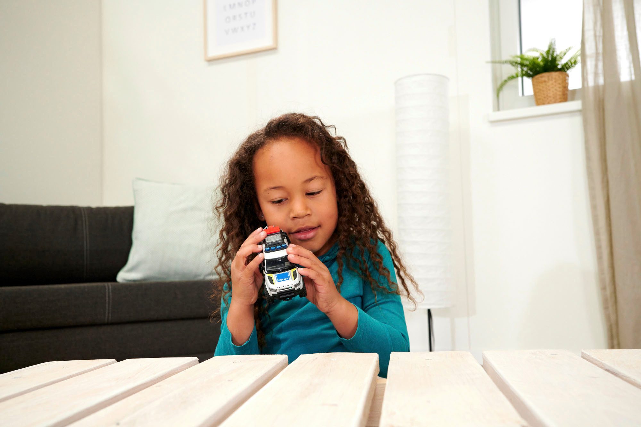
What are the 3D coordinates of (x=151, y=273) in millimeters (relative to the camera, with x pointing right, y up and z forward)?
(-711, -253, 2008)

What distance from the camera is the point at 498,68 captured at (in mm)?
2160

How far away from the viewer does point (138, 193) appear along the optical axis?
7.27 feet

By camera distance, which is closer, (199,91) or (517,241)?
(517,241)

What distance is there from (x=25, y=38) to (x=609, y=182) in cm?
292

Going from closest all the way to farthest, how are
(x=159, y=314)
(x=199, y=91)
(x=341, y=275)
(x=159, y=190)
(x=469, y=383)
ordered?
1. (x=469, y=383)
2. (x=341, y=275)
3. (x=159, y=314)
4. (x=159, y=190)
5. (x=199, y=91)

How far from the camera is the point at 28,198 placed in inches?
101

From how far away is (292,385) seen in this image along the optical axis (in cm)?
48

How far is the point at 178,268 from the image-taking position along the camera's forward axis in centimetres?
203

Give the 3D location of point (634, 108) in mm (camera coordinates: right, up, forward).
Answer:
(1194, 399, 1817)

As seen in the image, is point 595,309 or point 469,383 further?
point 595,309

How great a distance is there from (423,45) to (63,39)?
2.04 meters

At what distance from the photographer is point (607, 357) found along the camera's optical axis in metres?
0.57

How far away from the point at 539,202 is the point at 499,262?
0.30 meters

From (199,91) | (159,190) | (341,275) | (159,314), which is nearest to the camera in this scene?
(341,275)

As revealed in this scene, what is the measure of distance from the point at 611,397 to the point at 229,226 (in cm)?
83

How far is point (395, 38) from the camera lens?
230 cm

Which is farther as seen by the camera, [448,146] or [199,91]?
[199,91]

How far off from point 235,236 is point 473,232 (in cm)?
134

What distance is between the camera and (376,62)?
2.34 m

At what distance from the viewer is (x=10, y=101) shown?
2504 mm

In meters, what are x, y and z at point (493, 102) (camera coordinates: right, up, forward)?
(0.76, 0.49, 2.10)

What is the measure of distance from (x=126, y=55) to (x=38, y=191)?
0.95 metres
